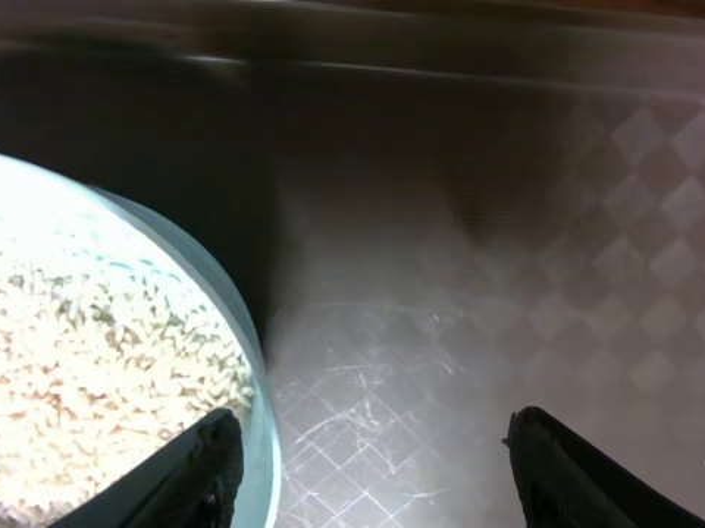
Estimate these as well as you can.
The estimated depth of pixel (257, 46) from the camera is 12.2 cm.
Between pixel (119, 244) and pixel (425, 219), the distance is 8.3 cm.
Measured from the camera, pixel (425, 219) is 13.4 cm away.
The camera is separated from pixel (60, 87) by 12.4 cm.
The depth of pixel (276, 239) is 13.4 cm.
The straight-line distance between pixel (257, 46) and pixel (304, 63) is 1.2 cm.
